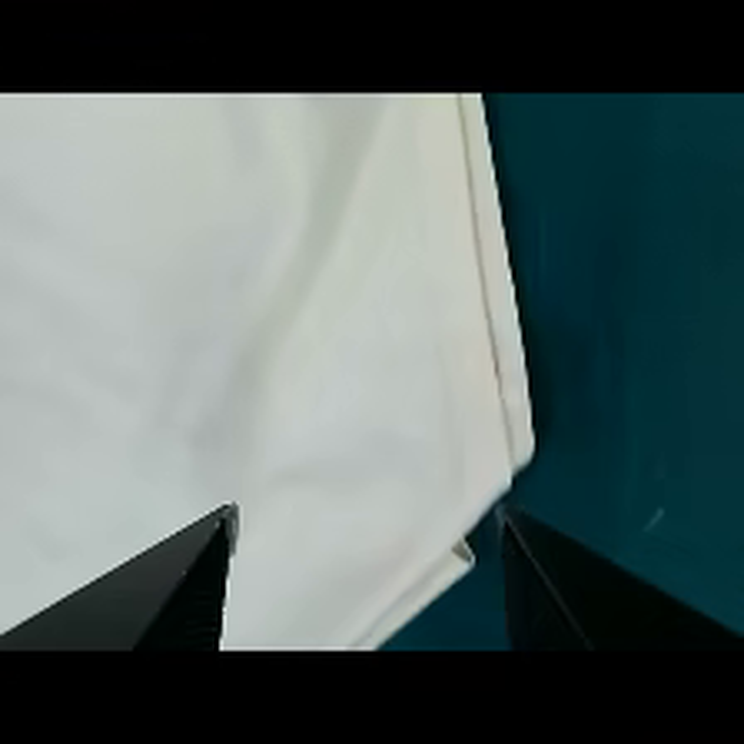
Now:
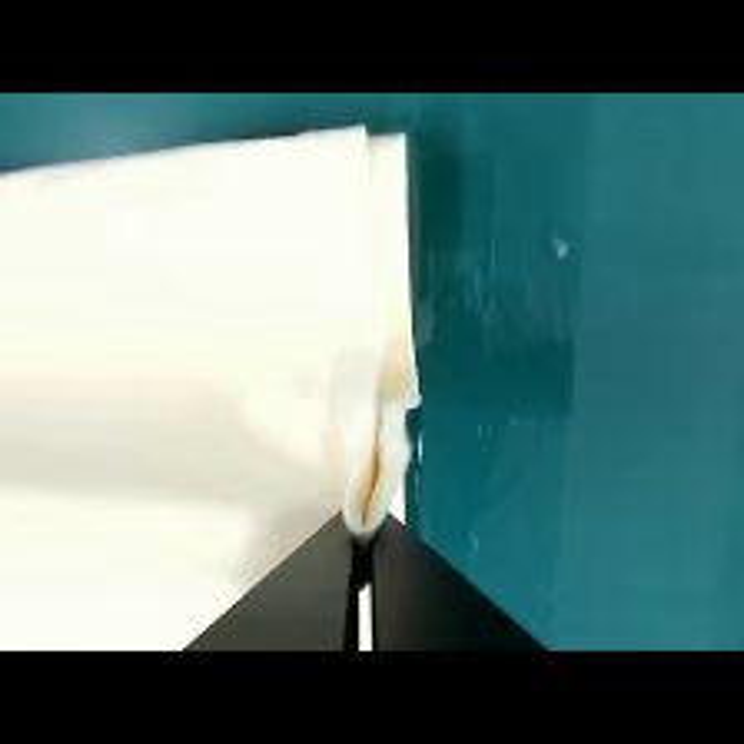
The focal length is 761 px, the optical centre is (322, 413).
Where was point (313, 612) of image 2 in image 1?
on the gripper
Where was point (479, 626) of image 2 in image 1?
on the gripper
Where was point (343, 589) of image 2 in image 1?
on the gripper
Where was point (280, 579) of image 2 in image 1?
on the gripper
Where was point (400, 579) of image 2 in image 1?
on the gripper
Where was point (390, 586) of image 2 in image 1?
on the gripper
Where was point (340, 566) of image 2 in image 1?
on the gripper
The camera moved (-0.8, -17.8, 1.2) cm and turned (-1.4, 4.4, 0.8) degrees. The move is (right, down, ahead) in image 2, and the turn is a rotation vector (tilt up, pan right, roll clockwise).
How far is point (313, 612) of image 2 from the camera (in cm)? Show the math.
Match in image 1: it moves with the camera, so can't triangulate
Depth by eye ≈ 11.5 cm
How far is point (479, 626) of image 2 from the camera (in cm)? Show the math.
Match in image 1: it moves with the camera, so can't triangulate
Depth by eye ≈ 11.1 cm
